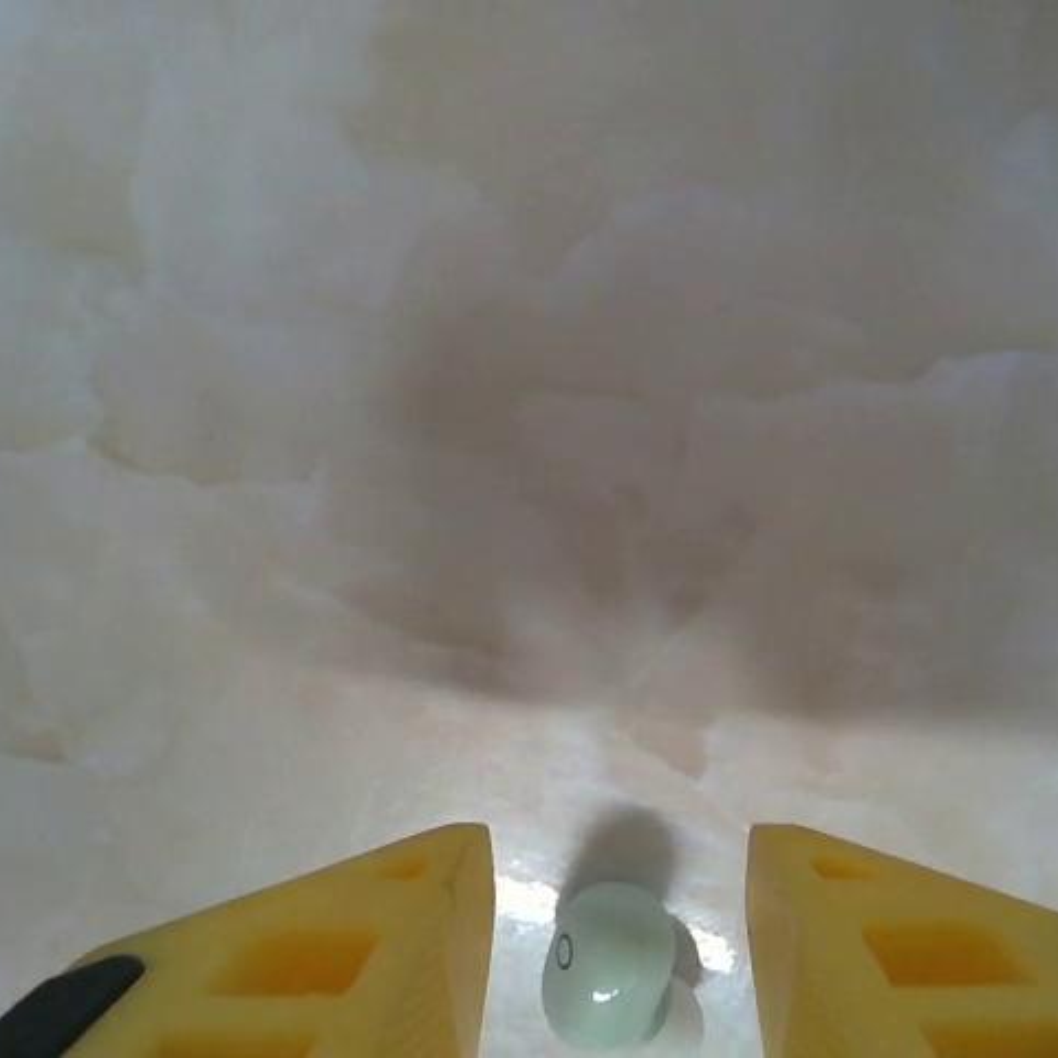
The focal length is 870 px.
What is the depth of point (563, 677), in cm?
11.1
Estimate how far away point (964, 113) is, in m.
0.094
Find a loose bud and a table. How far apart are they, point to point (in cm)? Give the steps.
Loose bud: pixel (613, 970), depth ~ 10.6 cm
Table: pixel (616, 331), depth ~ 10.1 cm
Difference across the image ~ 7.7 cm
Depth difference = 10.6 - 10.1 = 0.5 cm
Distance = sqrt(difference across the image**2 + depth difference**2) = sqrt(7.7**2 + 0.5**2) = 7.7 cm
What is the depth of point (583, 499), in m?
0.106
